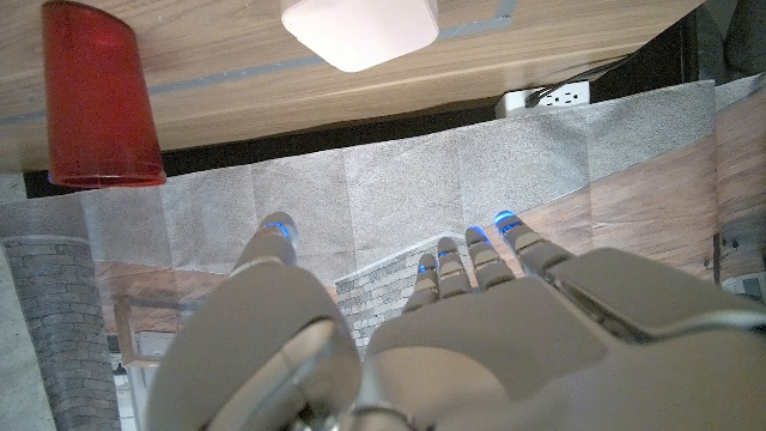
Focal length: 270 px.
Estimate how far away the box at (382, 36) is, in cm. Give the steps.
Real span ≈ 11.1 cm
Edge pixels: (293, 36), (437, 36)
Span in pixels = 437 - 293 = 144 px
Distance from the camera = focal length × real span / span in pixels = 270 × 11.1 / 144 = 20.8 cm
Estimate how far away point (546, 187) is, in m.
0.481
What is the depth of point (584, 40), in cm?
33.6
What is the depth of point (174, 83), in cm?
34.7
